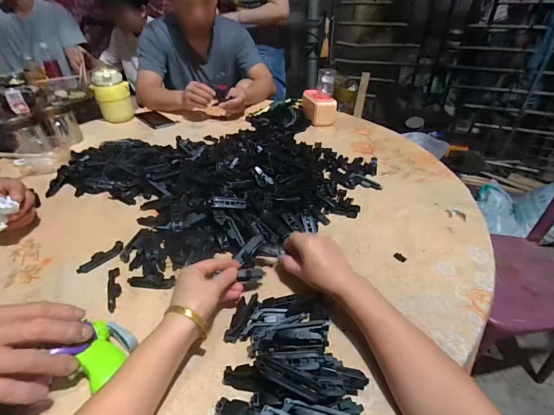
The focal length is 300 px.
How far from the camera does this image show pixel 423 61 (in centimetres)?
182.1

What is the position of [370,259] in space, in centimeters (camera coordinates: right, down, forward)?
(15.2, 8.5, 49.4)

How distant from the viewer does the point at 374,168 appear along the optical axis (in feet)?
2.31

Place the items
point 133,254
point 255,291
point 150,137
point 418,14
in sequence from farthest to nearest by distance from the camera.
point 418,14
point 150,137
point 133,254
point 255,291

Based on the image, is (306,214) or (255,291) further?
(306,214)

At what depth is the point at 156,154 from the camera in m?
0.73

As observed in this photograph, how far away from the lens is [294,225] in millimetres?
515

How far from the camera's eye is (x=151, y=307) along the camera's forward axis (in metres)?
0.42

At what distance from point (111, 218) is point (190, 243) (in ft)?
0.67

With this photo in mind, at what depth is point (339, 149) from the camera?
789 millimetres

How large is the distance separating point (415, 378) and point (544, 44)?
1.65 metres

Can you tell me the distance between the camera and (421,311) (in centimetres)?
41.6

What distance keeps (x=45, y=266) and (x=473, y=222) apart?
73.0cm

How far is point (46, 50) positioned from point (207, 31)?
94.6cm

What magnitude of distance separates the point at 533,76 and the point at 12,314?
1915 millimetres

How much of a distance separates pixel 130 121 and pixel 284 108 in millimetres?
488

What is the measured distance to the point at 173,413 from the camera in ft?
1.05

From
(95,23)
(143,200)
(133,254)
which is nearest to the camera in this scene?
(133,254)

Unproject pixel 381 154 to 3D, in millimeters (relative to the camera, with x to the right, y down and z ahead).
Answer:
(262, -134, 759)

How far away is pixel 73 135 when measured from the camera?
84.7 cm

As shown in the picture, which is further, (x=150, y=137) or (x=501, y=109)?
(x=501, y=109)

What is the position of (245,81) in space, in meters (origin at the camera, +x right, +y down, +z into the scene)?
(-0.116, -0.464, 1.114)

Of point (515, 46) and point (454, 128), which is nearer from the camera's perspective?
point (515, 46)
